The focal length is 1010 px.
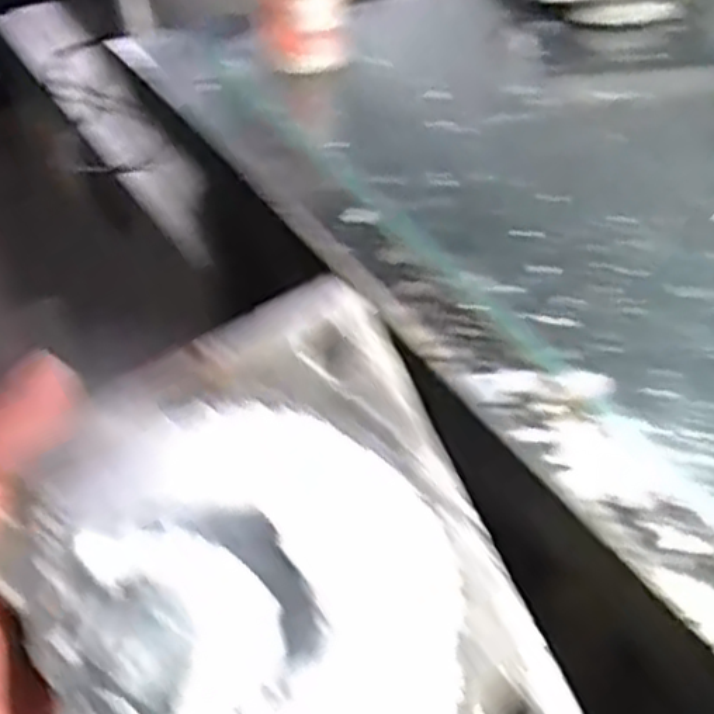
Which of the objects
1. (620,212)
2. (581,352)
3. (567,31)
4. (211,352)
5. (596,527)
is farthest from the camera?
(567,31)

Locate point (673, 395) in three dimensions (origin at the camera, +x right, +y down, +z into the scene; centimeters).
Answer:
(10.9, 1.3, 35.0)

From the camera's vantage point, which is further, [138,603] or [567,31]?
[567,31]

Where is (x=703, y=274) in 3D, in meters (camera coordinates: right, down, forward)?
(0.134, -0.032, 0.396)

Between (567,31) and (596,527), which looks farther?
(567,31)

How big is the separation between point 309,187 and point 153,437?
21.5cm

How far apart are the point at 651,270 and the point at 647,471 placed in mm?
105

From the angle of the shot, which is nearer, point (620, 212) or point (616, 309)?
point (616, 309)

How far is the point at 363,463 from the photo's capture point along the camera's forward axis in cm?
24.7

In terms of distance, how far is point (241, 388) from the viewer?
0.258m

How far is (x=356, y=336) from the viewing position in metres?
0.257

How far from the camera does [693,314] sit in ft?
1.249

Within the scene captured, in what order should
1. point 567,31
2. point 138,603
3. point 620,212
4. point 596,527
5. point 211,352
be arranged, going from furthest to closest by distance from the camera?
point 567,31
point 620,212
point 596,527
point 211,352
point 138,603

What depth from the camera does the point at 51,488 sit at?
0.250m

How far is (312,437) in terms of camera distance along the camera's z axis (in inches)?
9.90

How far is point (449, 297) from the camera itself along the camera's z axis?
39.3cm

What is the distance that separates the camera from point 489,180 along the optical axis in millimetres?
460

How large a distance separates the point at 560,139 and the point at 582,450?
0.206 m

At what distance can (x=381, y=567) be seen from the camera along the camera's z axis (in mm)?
240

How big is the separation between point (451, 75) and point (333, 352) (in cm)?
37.0

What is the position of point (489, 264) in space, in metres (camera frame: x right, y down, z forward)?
(0.053, -0.036, 0.405)

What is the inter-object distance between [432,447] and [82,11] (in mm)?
956
